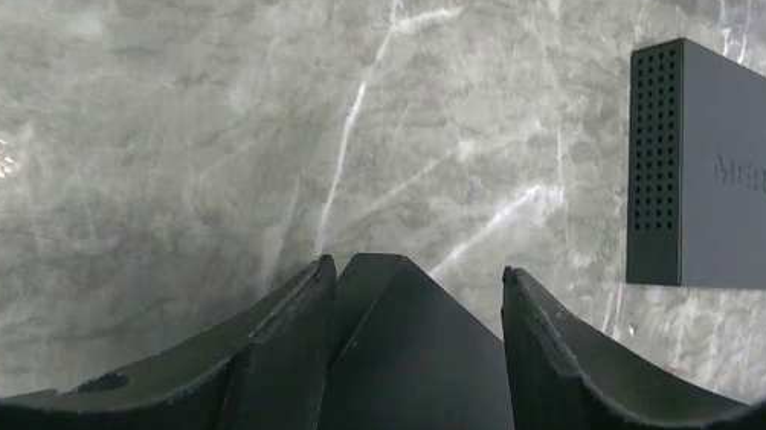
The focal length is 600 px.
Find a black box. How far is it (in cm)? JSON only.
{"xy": [734, 183], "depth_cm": 25.5}
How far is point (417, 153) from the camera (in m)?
0.186
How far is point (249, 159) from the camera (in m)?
0.154
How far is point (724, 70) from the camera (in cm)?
25.3
